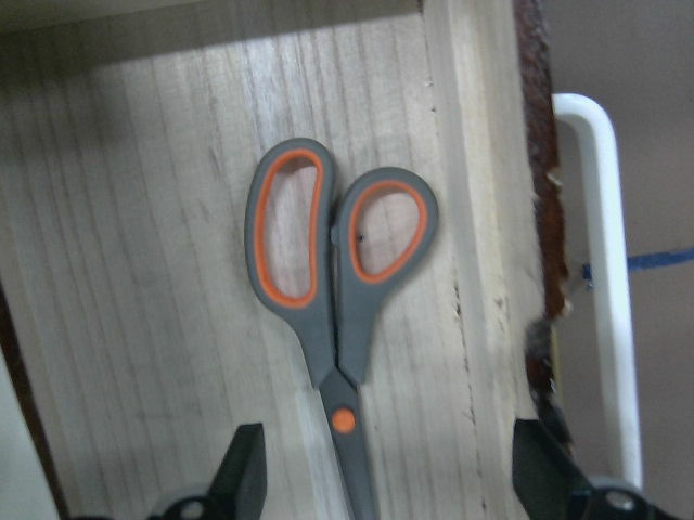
> Robot, how far are your fingertips from the scissors near (333, 314), in metres? Tell me briefly.
Estimated at 0.065 meters.
> Across and up/down, how far is the handle near (307, 311) from where the TCP is pointing, in metres? Tell me briefly.
Shift 0.029 meters to the left and 0.031 meters up.
> What advance is still needed to bring the fingertips level with the handle near (307, 311), in metres? Tell me briefly.
Roughly 0.052 meters ahead of the tips.
